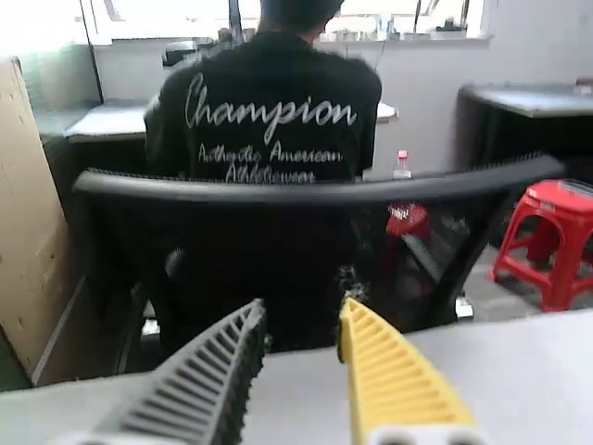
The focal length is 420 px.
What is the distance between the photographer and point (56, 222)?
1172 mm

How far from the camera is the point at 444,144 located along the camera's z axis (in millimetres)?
2133

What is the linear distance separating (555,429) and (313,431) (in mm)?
201

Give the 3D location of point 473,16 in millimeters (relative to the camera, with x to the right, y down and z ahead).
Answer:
(822, -966, 1953)

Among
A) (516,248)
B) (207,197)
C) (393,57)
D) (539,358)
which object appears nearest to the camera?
(207,197)

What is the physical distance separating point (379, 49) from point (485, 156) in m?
0.711

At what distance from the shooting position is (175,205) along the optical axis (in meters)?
0.365

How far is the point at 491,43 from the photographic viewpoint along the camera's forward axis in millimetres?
1996

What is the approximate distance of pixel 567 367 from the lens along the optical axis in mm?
407

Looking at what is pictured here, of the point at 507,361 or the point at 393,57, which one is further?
the point at 393,57

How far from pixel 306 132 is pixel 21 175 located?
2.460 feet

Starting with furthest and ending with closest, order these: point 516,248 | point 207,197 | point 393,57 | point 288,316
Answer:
point 393,57
point 516,248
point 288,316
point 207,197

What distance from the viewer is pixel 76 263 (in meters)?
1.275

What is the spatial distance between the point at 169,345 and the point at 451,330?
1.186 ft

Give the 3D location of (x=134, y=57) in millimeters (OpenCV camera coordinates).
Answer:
(-710, -728, 1834)

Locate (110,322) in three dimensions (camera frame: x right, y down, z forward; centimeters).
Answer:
(-64.8, 34.1, 145.7)

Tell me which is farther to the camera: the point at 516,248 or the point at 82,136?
the point at 516,248

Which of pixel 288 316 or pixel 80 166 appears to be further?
pixel 80 166

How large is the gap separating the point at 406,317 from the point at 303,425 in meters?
0.269

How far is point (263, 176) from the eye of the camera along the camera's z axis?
695mm

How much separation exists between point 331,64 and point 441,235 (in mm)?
349

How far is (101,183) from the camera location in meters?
0.368

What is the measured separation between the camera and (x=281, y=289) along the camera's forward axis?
19.85 inches
